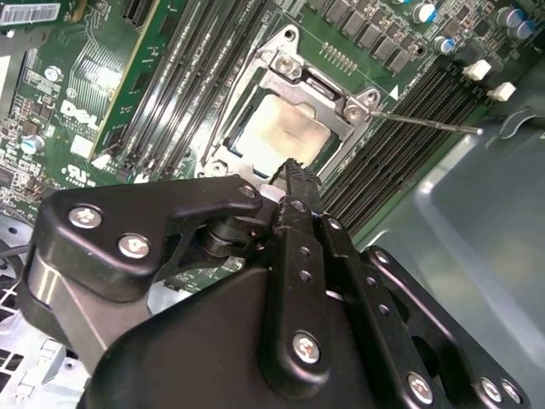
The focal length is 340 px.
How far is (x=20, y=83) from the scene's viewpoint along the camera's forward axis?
17.7 cm

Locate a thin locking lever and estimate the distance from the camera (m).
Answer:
(437, 124), 0.192 m

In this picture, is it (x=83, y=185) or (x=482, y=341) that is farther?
(x=83, y=185)

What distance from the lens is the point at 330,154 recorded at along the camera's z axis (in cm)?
20.0

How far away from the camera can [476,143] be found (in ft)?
0.645

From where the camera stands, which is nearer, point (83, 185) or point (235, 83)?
point (235, 83)

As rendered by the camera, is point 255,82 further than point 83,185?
No

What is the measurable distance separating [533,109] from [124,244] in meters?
0.201

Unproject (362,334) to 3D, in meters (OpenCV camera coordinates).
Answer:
(0.021, 0.031, 0.078)

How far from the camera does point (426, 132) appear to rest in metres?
0.197

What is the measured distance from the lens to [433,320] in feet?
0.318

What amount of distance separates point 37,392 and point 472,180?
10.61 inches

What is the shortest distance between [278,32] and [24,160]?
166 millimetres

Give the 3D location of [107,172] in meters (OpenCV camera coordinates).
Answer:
(-0.100, -0.019, 0.206)

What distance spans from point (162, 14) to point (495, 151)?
18.1 centimetres

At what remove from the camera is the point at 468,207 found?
18.1 cm

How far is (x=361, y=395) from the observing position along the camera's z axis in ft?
0.215

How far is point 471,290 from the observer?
0.509 ft
